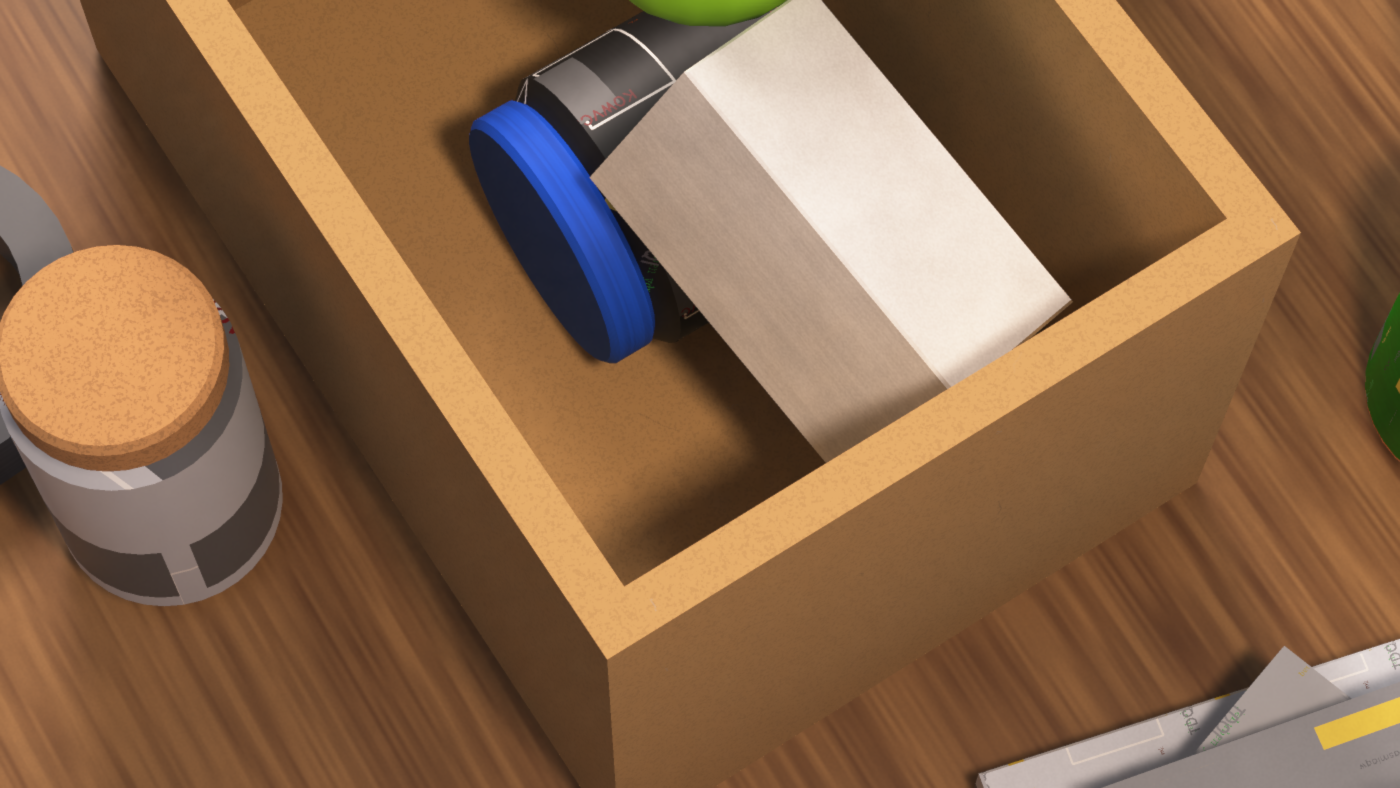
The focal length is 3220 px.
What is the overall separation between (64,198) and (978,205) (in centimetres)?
29.9

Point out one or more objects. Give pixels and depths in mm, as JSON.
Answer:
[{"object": "jar", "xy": [139, 424], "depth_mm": 819}]

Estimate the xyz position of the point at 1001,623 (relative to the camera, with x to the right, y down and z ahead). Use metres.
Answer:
(0.086, 0.066, 0.925)

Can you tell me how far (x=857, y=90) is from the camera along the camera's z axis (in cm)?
83.2

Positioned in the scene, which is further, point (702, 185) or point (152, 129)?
point (152, 129)

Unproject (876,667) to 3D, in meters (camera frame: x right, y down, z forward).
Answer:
(0.049, 0.076, 0.900)

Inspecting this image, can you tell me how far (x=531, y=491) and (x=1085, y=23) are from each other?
7.29 inches

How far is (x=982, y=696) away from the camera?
916 mm

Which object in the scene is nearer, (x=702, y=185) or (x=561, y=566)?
(x=561, y=566)

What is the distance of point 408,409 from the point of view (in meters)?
0.812

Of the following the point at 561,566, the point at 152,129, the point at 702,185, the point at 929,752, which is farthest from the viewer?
the point at 152,129

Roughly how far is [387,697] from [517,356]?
0.360ft

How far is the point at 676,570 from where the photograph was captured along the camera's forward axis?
0.750m

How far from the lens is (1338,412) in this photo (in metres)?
0.950

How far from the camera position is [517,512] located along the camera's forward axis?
2.479 ft

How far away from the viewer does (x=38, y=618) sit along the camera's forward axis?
3.030 ft

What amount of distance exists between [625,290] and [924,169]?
0.102 meters

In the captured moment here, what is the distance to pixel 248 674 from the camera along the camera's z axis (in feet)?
3.010
